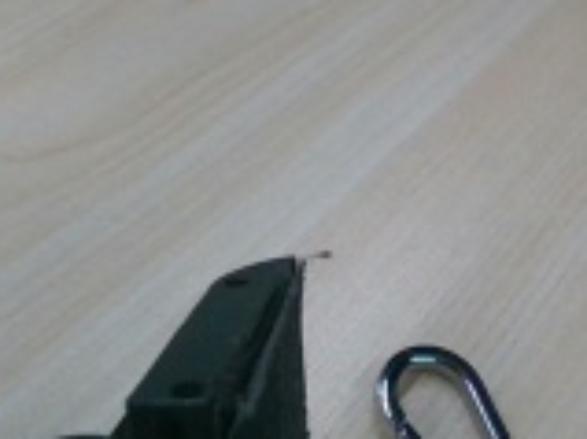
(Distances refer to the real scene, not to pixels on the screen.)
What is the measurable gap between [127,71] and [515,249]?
0.100 metres

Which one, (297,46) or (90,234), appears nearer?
(90,234)

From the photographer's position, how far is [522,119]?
0.193 m

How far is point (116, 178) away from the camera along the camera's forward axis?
0.594ft

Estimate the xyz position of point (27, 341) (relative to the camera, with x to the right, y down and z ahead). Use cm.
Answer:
(-4.8, 2.3, 15.9)

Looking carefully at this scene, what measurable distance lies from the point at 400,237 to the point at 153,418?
109 mm

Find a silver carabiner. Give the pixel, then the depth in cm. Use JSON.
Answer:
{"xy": [444, 411], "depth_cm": 15.0}

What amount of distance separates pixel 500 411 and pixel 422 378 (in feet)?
0.054

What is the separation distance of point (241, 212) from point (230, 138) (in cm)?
2.1

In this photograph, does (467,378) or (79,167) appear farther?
(79,167)

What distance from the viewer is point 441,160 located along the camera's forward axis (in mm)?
185

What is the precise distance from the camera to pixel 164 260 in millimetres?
169

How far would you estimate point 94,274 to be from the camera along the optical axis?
0.549 feet

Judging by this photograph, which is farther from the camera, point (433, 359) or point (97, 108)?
point (97, 108)

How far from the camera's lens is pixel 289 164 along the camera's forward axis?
0.184 m

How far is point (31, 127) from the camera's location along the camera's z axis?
189mm

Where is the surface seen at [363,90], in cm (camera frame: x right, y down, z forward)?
(1.8, -3.1, 19.8)

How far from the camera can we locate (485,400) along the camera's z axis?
14.7 centimetres
